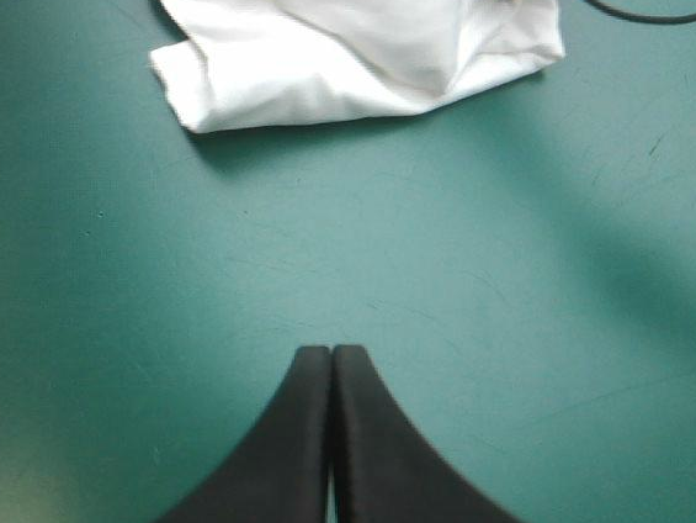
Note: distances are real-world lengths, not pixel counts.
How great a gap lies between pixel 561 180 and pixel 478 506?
379 millimetres

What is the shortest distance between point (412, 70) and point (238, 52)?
4.72 inches

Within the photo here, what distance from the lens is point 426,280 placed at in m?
0.387

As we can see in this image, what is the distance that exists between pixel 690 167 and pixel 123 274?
0.385 metres

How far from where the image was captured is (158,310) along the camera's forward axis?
0.362m

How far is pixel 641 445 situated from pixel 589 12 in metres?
0.305

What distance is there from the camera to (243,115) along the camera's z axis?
394 millimetres

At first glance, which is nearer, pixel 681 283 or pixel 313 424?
pixel 313 424

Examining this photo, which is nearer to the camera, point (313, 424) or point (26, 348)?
point (313, 424)

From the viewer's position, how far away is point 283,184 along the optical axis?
391mm

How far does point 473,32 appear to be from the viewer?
17.01 inches

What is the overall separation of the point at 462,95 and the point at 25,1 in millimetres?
303

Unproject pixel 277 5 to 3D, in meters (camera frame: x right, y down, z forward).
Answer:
(-0.049, -0.180, 0.421)

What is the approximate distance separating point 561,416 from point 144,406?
0.800 feet

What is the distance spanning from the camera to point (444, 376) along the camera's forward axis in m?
0.373

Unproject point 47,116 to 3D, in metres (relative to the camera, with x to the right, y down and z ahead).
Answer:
(-0.191, -0.092, 0.381)

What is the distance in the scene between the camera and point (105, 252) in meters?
0.366

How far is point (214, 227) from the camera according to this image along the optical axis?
37.8 cm

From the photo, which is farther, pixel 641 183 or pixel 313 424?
pixel 641 183

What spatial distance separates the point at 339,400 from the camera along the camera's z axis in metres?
0.096

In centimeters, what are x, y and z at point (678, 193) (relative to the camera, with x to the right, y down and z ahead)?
(22.5, -4.7, 42.6)
